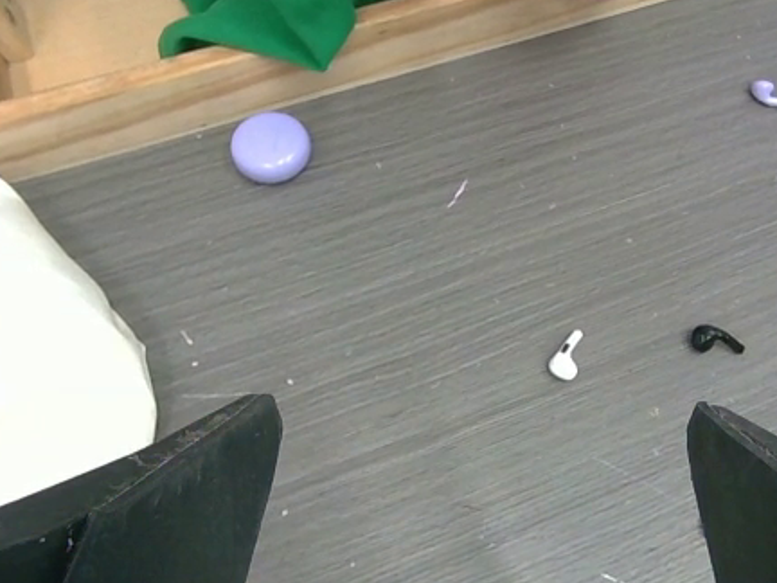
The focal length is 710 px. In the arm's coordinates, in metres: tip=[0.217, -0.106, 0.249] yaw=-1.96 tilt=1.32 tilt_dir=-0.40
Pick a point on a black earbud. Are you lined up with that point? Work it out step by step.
Black earbud: pixel (704, 333)
Going straight down, the gripper lands at: (462, 559)
Gap right in the image ≈ 0.138 m
Gap up in the image ≈ 0.127 m
Image right, in the arm's axes = (cos(yaw), sin(yaw)) = (cos(-1.96), sin(-1.96)) = (-0.379, -0.925)
Image up, in the arm's axes = (-sin(yaw), cos(yaw)) = (0.925, -0.379)
Move = gap right × image right + gap up × image up = 0.138 × (-0.379, -0.925) + 0.127 × (0.925, -0.379) = (0.065, -0.176) m
Goal = tip + move = (0.217, -0.106) + (0.065, -0.176) = (0.282, -0.282) m
Length of the move = √(0.065² + (-0.176)²) = 0.188 m
Lined up (within 0.02 m)? 0.188 ≥ 0.02, so no
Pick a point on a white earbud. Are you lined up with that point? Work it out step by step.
White earbud: pixel (560, 366)
Going straight down, the gripper lands at: (462, 559)
Gap right in the image ≈ 0.053 m
Gap up in the image ≈ 0.106 m
Image right, in the arm's axes = (cos(yaw), sin(yaw)) = (cos(-1.96), sin(-1.96)) = (-0.379, -0.925)
Image up, in the arm's axes = (-sin(yaw), cos(yaw)) = (0.925, -0.379)
Move = gap right × image right + gap up × image up = 0.053 × (-0.379, -0.925) + 0.106 × (0.925, -0.379) = (0.078, -0.089) m
Goal = tip + move = (0.217, -0.106) + (0.078, -0.089) = (0.295, -0.195) m
Length of the move = √(0.078² + (-0.089)²) = 0.118 m
Lined up (within 0.02 m)? 0.118 ≥ 0.02, so no
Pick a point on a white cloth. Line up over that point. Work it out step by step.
White cloth: pixel (33, 384)
Going straight down, the gripper lands at: (462, 559)
Gap right in the image ≈ -0.210 m
Gap up in the image ≈ 0.070 m
Image right, in the arm's axes = (cos(yaw), sin(yaw)) = (cos(-1.96), sin(-1.96)) = (-0.379, -0.925)
Image up, in the arm's axes = (-sin(yaw), cos(yaw)) = (0.925, -0.379)
Move = gap right × image right + gap up × image up = -0.210 × (-0.379, -0.925) + 0.070 × (0.925, -0.379) = (0.144, 0.168) m
Goal = tip + move = (0.217, -0.106) + (0.144, 0.168) = (0.361, 0.062) m
Length of the move = √(0.144² + 0.168²) = 0.221 m
Lined up before moving (within 0.02 m)? 0.221 ≥ 0.02, so no
